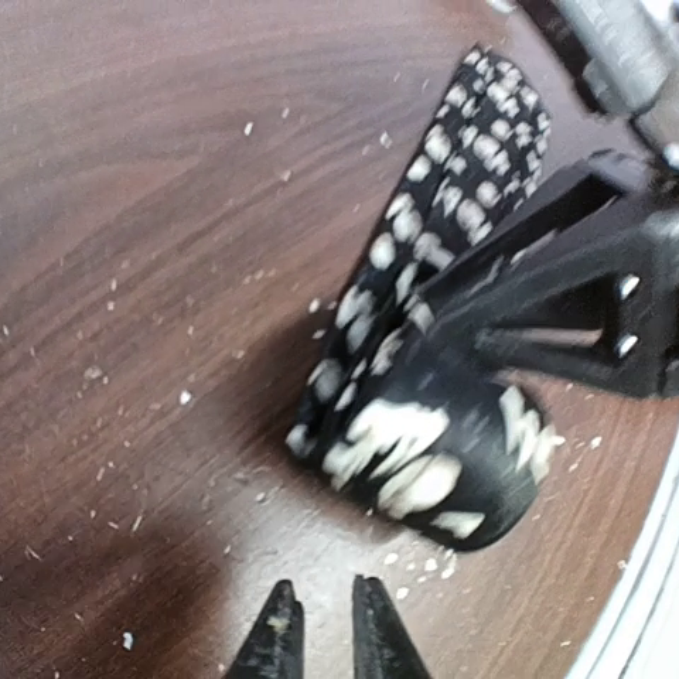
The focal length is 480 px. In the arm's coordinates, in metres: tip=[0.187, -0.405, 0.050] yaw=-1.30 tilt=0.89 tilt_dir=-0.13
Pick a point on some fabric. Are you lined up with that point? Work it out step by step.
Fabric: pixel (442, 446)
Going straight down, the gripper lands at: (329, 595)
Offset right in the picture ≈ 0.026 m
Offset up in the picture ≈ 0.034 m
Picture right, in the arm's axes = (cos(yaw), sin(yaw)) = (cos(-1.30), sin(-1.30)) = (0.267, -0.964)
Picture up, in the arm's axes = (-sin(yaw), cos(yaw)) = (0.964, 0.267)
Move = offset right · picture right + offset up · picture up = 0.026 · (0.267, -0.964) + 0.034 · (0.964, 0.267) = (0.040, -0.016) m
New position = tip + move = (0.187, -0.405) + (0.040, -0.016) = (0.227, -0.421) m
Length of the move = √(0.040² + (-0.016)²) = 0.043 m
Lined up (within 0.02 m)? 0.043 ≥ 0.02, so no
